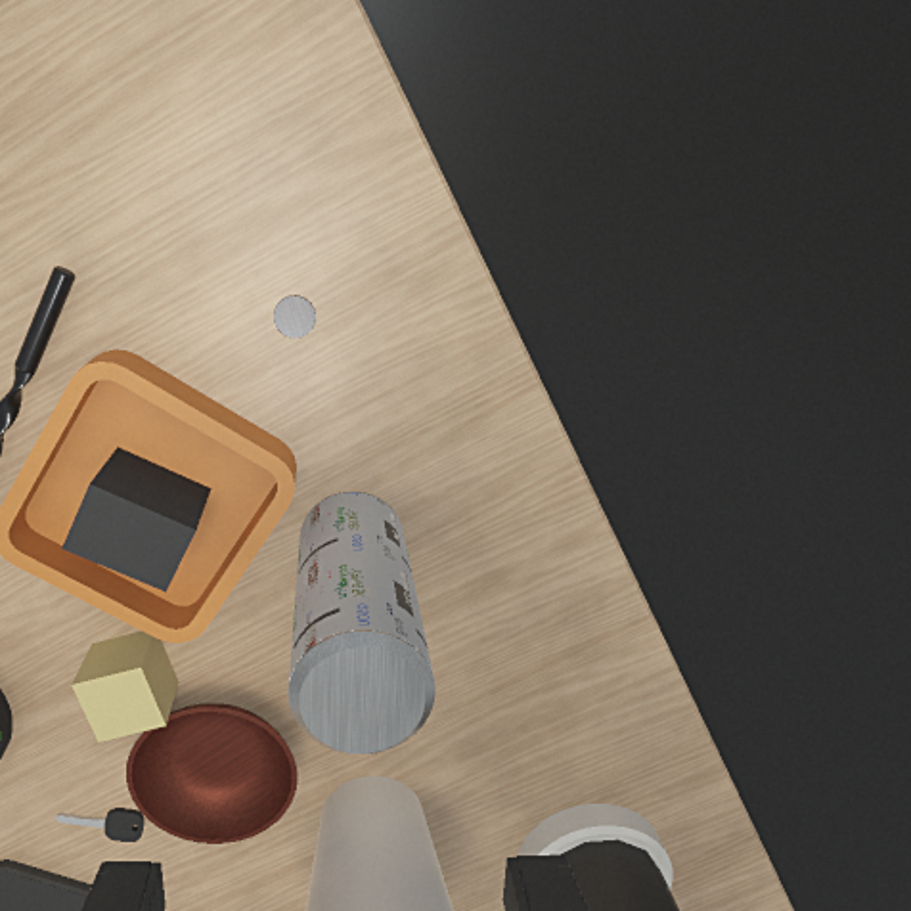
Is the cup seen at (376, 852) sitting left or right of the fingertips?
right
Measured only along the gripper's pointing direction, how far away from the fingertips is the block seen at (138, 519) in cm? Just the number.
20.8
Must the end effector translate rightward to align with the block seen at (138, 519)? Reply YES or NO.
NO
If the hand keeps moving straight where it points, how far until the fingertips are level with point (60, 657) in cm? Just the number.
25.8
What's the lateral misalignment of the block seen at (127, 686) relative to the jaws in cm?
left by 10.3
